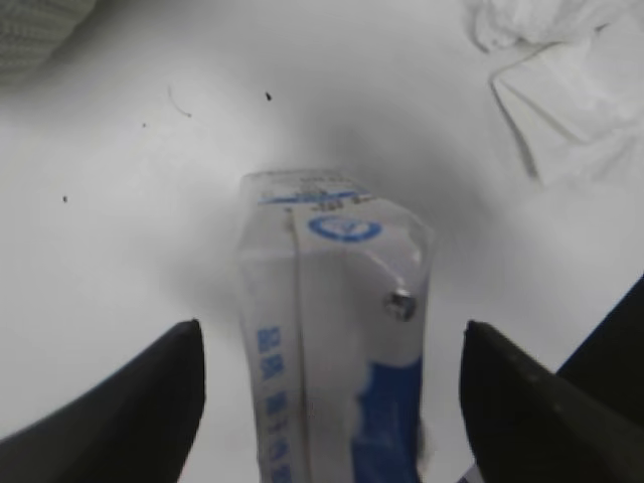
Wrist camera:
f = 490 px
Prompt: For the fingers to point straight at the carton near (338, 302), how much horizontal and vertical travel is needed?
Response: 0.000m to the right and 0.030m up

